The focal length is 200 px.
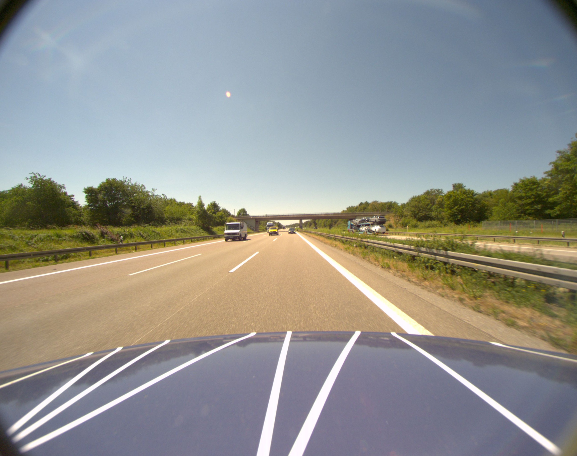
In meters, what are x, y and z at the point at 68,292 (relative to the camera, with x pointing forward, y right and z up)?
(5.92, -6.45, -1.83)

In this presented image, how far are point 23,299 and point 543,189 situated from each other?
289 ft

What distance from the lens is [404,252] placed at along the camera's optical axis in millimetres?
7497

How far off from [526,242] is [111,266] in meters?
35.5

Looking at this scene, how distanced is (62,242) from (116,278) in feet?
42.7

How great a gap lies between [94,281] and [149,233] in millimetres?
19486

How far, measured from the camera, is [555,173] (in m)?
27.2

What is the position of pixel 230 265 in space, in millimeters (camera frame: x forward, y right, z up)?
(9477, -2757, -1623)

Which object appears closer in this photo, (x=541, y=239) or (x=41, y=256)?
(x=41, y=256)

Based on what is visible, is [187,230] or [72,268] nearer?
[72,268]

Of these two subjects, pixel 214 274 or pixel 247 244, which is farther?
pixel 247 244

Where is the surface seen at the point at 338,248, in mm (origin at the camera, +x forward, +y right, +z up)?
(14399, 3491, -1266)

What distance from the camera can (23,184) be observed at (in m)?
40.0

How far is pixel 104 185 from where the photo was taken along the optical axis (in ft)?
145

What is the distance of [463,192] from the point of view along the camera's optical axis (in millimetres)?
60004

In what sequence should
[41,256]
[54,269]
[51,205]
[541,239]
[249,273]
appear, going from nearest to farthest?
[249,273] → [54,269] → [41,256] → [541,239] → [51,205]

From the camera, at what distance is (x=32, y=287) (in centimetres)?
678

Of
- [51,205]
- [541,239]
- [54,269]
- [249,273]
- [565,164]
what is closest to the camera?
[249,273]

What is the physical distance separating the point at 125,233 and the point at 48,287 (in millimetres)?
17053

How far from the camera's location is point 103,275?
8.18 metres

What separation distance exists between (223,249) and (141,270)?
8.42 metres

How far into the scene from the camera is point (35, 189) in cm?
3924

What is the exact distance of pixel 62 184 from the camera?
4574 centimetres
